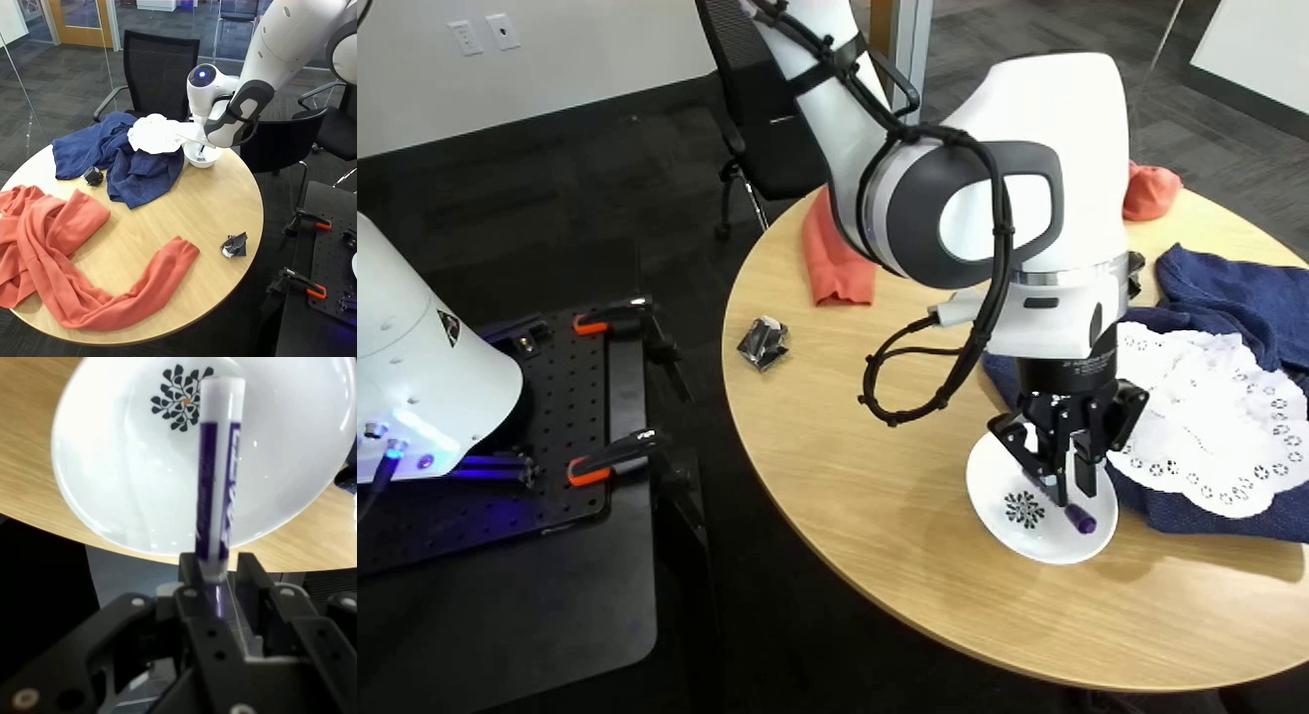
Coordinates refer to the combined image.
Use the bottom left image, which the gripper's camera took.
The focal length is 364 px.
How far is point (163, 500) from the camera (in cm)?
23.2
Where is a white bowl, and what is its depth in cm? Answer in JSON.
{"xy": [127, 481], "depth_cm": 21.6}
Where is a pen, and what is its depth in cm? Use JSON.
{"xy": [213, 481], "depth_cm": 14.0}
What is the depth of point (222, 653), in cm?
8.9
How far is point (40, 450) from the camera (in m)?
0.23
